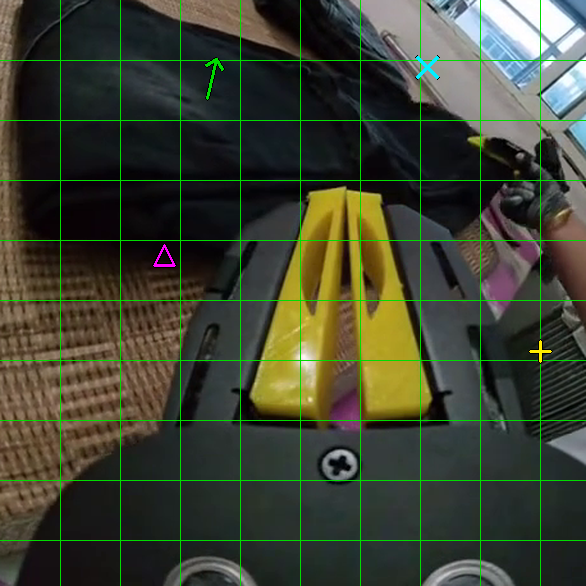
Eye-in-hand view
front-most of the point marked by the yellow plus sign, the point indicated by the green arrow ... The point indicated by the green arrow
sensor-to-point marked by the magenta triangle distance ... 201 mm
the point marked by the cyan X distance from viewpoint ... 1327 mm
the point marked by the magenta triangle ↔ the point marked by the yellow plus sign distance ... 1396 mm
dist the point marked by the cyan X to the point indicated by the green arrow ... 1468 mm
